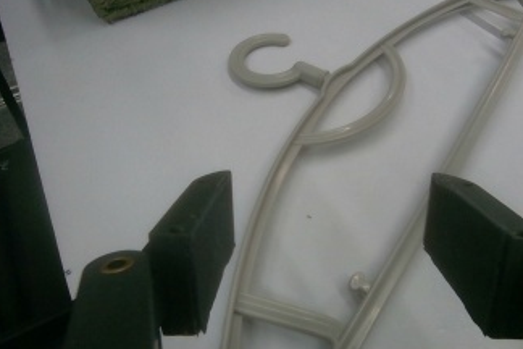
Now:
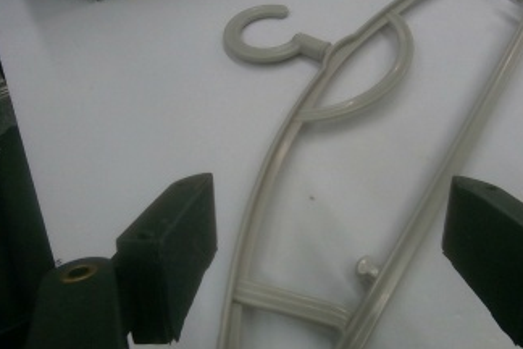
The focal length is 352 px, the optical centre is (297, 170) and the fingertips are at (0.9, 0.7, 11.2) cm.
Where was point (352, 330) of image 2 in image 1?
[344, 341]
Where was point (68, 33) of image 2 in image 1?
[82, 54]
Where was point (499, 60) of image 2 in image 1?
[485, 91]
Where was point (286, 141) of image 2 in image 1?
[286, 163]
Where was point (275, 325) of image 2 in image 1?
[272, 336]
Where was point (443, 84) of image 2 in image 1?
[432, 112]
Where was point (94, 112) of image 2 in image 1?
[104, 128]
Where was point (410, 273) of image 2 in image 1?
[400, 289]
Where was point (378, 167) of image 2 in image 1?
[371, 189]
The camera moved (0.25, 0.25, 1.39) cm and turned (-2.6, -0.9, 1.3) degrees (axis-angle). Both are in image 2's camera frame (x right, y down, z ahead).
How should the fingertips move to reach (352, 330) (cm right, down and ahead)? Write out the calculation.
In image 1: (344, 341)
Lens distortion: small
With the camera's turn undone = (344, 341) rotated by (2.6, 0.9, -1.3) degrees = (352, 321)
Disparity in y = 321 − 330 = -9 px, too small to triangulate
Depth by eye ≈ 14.9 cm
Right of the camera = (x − centre x) × depth / focal length = (352 − 297) × 14.9 / 352 = 2.3 cm
Down from the camera = (y − centre y) × depth / focal length = (330 − 170) × 14.9 / 352 = 6.8 cm
Offset = (right, down, depth) − fingertips = (2.3, 6.8, 14.9) − (0.9, 0.7, 11.2) = (1.4, 6.1, 3.7) cm
Between the fingers? no
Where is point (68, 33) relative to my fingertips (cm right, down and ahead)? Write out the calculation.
In image 1: (82, 54)
Lens distortion: small
With the camera's turn undone = (82, 54) rotated by (2.6, 0.9, -1.3) degrees = (83, 42)
Disparity in x = 83 − 68 = 15 px
Pixels from centre = 83 − 297 = -214 px
Depth = (focal length × move right − pixels from centre × move ahead) / disparity = (352 × 0.25 − (-214) × 1.39) / 15 = (88 − (-297.46)) / 15 = 385.46 / 15 = 25.7 cm
Right of the camera ≈ -16.9 cm
Down from the camera ≈ -10.2 cm
Offset = (right, down, depth) − fingertips = (-16.9, -10.2, 25.7) − (0.9, 0.7, 11.2) = (-17.8, -10.9, 14.5) cm
Between the fingers? no
